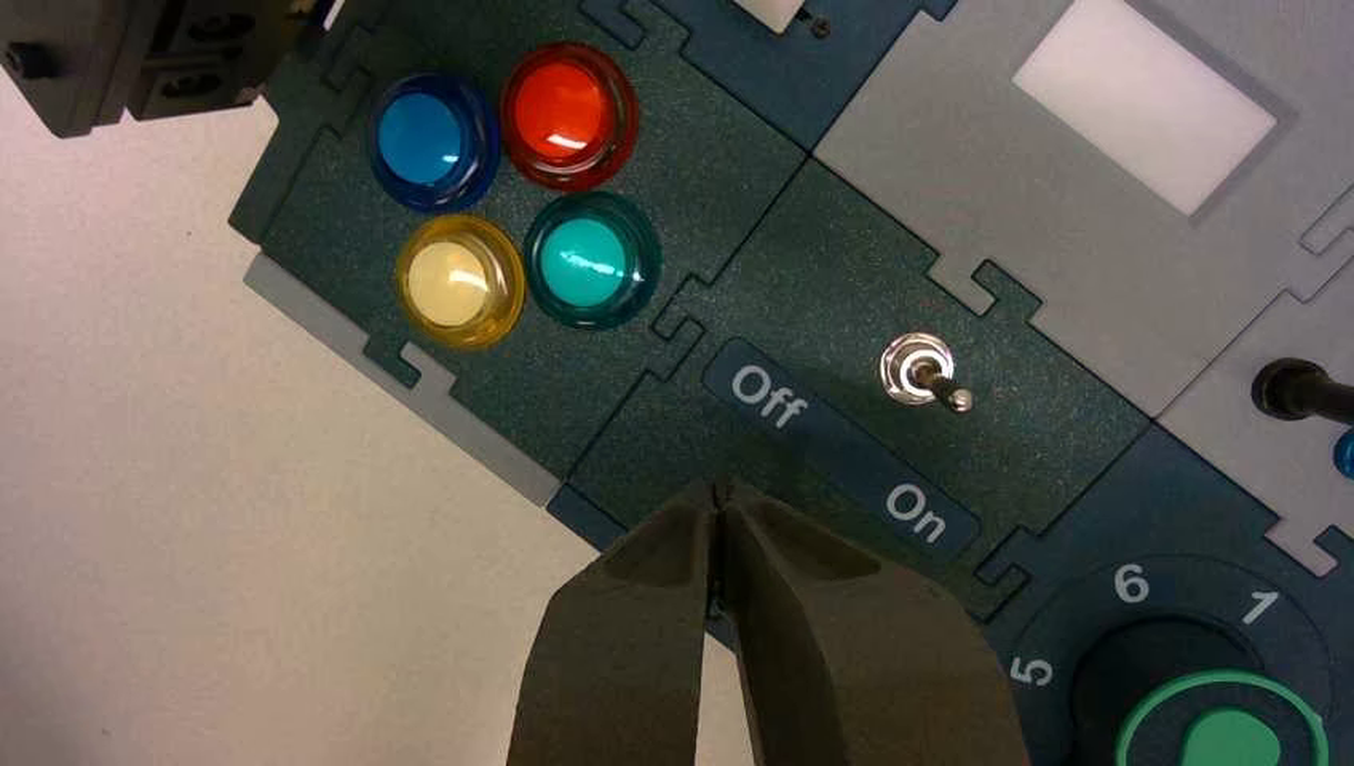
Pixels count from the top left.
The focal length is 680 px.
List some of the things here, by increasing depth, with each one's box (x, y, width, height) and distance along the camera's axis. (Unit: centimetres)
1. black plastic part: [0, 0, 334, 137]; 8.6 cm
2. black plastic part: [1252, 359, 102, 65]; 14.5 cm
3. red push button: [501, 43, 138, 149]; 15.2 cm
4. puzzle-piece task board: [1162, 263, 192, 311]; 15.4 cm
5. blue push button: [369, 73, 131, 139]; 15.7 cm
6. teal push button: [524, 192, 139, 137]; 15.7 cm
7. metal toggle switch: [880, 332, 94, 81]; 15.7 cm
8. puzzle-piece task board: [232, 0, 1122, 766]; 15.9 cm
9. yellow push button: [396, 215, 129, 134]; 16.3 cm

